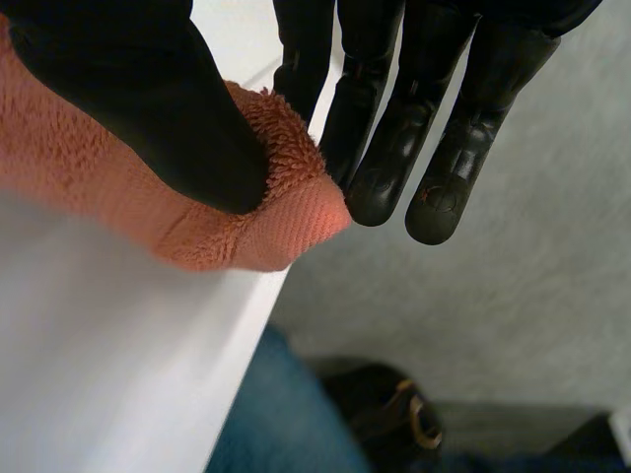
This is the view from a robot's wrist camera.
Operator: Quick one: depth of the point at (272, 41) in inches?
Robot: 17.8
